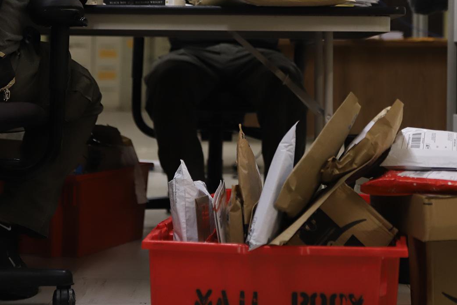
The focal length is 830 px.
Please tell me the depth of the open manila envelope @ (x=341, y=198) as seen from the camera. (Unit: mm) 1616 mm
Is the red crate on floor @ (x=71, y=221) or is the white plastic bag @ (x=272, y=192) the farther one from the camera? The red crate on floor
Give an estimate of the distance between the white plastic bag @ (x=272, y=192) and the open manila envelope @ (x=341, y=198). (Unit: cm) 16.1 cm
